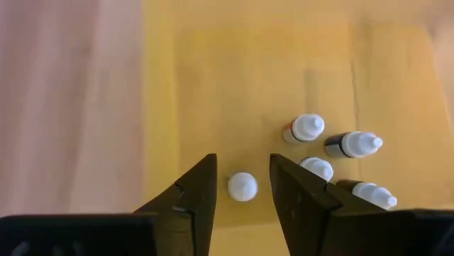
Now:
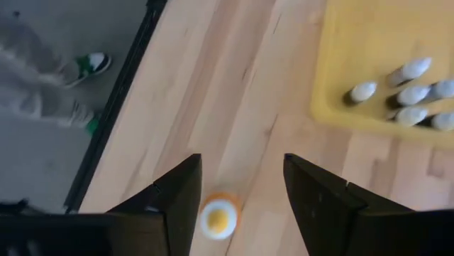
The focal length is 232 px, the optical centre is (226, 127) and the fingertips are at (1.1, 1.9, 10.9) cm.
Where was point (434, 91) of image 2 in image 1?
[343, 147]
